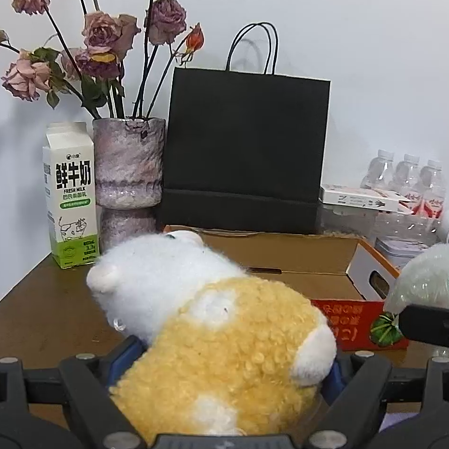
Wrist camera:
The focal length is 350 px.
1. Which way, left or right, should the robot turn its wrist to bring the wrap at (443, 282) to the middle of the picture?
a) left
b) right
b
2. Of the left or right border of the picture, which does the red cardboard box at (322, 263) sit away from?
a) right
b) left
b
